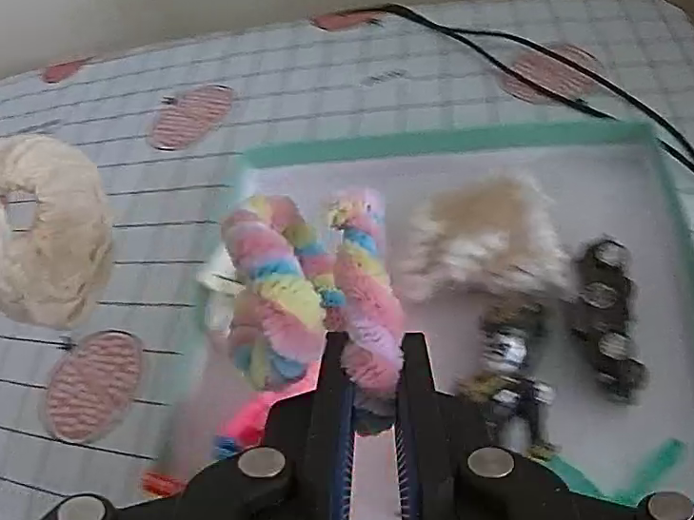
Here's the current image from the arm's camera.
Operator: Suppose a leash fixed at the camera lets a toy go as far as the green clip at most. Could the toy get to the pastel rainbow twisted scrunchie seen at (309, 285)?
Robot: Yes.
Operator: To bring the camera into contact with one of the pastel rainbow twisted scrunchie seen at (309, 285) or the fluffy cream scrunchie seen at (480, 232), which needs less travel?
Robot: The pastel rainbow twisted scrunchie.
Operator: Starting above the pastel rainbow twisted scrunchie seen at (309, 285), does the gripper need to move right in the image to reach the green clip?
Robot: Yes.
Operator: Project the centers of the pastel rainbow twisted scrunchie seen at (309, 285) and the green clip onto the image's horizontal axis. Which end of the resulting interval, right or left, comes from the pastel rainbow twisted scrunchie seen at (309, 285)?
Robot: Left.
